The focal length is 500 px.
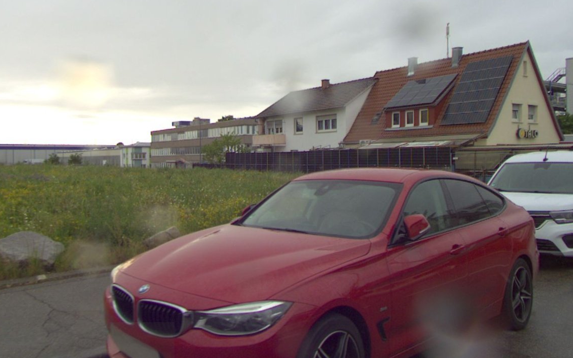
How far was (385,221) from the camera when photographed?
5906 millimetres

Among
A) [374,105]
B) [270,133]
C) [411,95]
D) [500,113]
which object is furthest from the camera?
[270,133]

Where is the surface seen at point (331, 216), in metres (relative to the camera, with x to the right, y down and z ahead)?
(0.44, 0.37, 5.37)

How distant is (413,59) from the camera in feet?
134

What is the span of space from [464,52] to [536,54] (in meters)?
4.61

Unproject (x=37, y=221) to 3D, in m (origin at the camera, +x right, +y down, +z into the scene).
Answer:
(-4.34, 0.72, 8.23)

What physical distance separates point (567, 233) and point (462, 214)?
4.40 metres

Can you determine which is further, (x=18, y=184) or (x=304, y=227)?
(x=18, y=184)

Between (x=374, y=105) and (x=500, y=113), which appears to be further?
(x=374, y=105)

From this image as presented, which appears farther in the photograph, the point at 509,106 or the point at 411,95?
the point at 411,95

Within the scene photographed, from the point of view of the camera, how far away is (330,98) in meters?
44.2

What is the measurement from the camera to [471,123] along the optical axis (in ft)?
110

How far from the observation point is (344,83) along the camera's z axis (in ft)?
153

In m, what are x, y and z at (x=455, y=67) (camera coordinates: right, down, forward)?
(11.85, -7.72, 37.92)

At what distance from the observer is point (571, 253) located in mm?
8160

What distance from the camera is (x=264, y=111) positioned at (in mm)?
50424

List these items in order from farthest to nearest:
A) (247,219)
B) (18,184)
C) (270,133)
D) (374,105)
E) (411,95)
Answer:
(270,133) → (374,105) → (411,95) → (18,184) → (247,219)

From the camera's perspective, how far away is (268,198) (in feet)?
15.7

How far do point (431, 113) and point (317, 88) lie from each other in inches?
603

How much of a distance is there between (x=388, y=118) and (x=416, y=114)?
8.85ft

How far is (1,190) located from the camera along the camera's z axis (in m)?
13.4

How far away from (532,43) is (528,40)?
0.35m

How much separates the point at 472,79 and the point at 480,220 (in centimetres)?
3335
